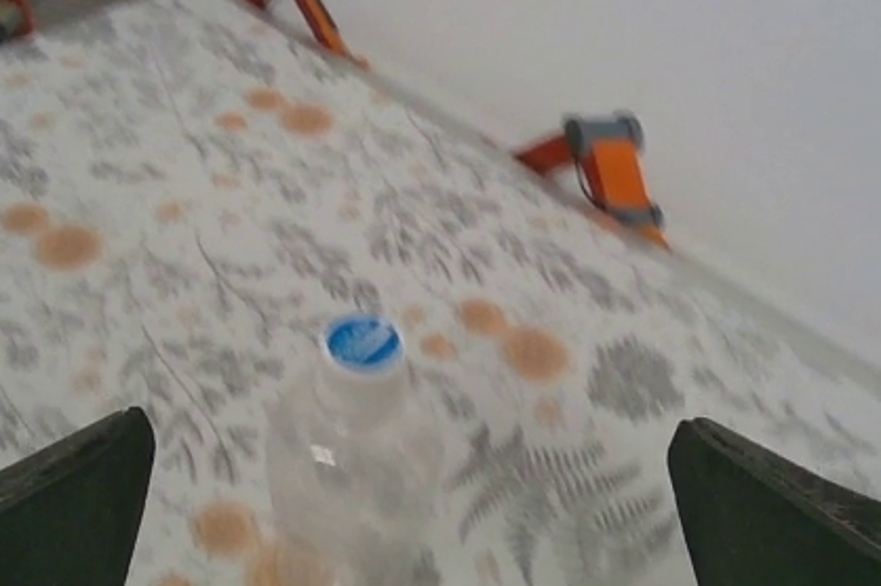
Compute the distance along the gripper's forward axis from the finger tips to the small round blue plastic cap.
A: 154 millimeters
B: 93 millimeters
B: 93 millimeters
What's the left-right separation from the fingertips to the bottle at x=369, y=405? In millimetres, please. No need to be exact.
left: 15 millimeters
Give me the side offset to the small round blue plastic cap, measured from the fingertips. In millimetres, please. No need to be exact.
left: 18 millimeters
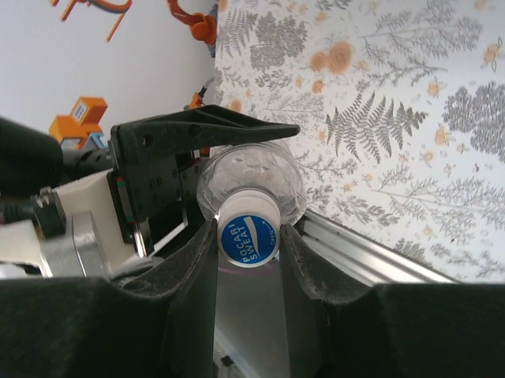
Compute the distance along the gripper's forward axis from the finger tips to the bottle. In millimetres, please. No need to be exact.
17 millimeters
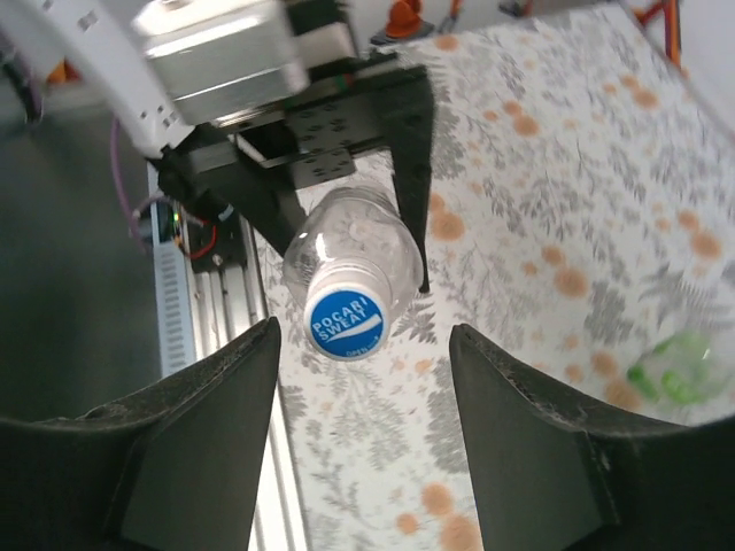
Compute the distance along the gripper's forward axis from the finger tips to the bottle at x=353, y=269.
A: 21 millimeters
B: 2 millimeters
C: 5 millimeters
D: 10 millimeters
A: 21 millimeters
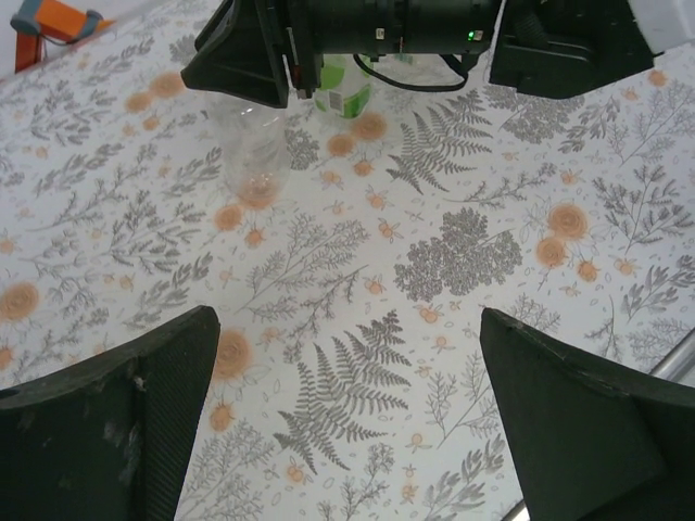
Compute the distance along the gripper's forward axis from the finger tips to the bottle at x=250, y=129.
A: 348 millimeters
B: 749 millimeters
A: 348 millimeters
